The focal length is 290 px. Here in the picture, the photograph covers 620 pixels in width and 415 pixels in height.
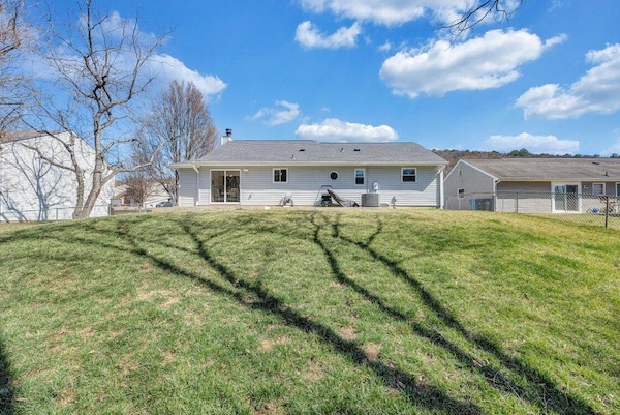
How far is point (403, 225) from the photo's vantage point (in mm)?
6879

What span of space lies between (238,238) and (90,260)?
245cm

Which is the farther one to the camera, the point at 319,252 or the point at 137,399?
the point at 319,252

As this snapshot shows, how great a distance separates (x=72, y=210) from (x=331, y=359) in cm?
2286

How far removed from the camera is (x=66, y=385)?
88.4 inches

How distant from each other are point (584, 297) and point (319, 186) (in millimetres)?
12850

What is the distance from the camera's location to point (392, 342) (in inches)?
106

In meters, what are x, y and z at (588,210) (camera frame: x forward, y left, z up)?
(17.17, -16.81, -0.20)

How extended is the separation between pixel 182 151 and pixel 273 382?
25171 mm

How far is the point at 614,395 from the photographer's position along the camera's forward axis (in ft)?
6.93

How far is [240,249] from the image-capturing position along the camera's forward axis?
5.27 m

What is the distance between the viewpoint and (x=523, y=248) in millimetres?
5219

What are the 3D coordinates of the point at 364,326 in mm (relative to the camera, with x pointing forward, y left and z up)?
(2944, -560, -1225)

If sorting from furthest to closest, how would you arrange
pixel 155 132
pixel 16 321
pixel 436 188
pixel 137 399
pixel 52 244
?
pixel 155 132, pixel 436 188, pixel 52 244, pixel 16 321, pixel 137 399

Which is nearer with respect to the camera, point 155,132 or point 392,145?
point 392,145

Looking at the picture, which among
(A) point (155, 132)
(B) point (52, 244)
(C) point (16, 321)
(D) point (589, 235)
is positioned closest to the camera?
(C) point (16, 321)

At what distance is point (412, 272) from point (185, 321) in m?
3.08

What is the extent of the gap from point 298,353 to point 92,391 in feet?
5.16

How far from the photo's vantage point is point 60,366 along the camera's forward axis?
8.04 feet

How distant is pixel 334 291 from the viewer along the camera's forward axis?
3.72m

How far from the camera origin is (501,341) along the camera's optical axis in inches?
107

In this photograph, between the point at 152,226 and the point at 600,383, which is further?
the point at 152,226

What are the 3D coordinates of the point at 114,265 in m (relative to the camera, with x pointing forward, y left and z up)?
(4.62, 3.11, -0.92)
